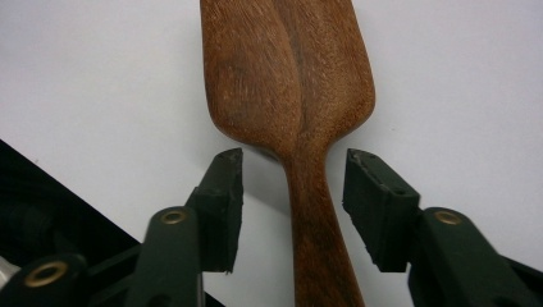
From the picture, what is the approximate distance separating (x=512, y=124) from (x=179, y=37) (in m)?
0.214

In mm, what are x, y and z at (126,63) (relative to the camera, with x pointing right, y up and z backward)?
(-97, 60, -185)

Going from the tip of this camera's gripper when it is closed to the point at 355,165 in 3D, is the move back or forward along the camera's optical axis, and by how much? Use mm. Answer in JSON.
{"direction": "back", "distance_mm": 21}

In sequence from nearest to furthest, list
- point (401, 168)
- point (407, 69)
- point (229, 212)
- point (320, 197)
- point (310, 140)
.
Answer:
point (229, 212)
point (320, 197)
point (310, 140)
point (401, 168)
point (407, 69)

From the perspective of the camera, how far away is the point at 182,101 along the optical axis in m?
0.170

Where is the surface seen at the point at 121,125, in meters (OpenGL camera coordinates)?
(-0.088, 0.016, -0.164)

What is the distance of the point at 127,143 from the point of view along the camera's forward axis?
0.520ft

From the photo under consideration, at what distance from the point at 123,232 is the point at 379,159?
0.130 metres

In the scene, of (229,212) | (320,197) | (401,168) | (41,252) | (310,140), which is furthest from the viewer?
(41,252)

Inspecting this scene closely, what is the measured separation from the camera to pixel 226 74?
13.0 cm

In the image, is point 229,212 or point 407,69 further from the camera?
point 407,69

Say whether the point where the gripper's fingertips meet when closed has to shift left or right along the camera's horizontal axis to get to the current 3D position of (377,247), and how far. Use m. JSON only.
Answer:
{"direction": "right", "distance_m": 0.020}

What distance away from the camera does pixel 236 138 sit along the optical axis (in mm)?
127

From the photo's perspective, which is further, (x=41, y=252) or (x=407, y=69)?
(x=41, y=252)

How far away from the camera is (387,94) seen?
16.8 cm

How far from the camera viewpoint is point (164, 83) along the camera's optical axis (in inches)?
6.95

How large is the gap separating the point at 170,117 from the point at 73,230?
4.82 inches

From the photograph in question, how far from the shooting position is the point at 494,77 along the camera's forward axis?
0.561ft

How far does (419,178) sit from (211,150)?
4.40 inches

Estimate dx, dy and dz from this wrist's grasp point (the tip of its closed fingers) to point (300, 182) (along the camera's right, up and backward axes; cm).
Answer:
(0.2, -0.4, 0.8)

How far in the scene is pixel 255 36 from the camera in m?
0.130

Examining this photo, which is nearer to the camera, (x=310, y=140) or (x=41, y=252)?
(x=310, y=140)

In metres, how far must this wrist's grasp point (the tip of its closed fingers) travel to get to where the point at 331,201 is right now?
0.022

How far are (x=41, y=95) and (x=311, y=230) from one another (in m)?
0.190

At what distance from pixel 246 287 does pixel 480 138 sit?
14.7cm

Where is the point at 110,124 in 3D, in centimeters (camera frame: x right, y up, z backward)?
(-9.5, 1.7, -16.4)

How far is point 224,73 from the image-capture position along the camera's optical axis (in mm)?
130
